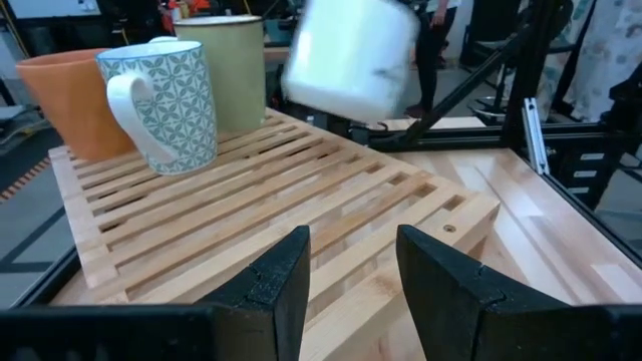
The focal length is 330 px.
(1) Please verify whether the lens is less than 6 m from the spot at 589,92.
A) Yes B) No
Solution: A
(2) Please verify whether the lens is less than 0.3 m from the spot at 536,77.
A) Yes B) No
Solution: B
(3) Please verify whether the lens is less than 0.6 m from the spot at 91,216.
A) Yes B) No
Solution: A
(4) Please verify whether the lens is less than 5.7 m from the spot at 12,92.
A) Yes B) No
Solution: A
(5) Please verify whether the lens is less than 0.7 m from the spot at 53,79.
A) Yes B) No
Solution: A
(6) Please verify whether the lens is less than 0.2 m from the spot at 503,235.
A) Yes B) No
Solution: B
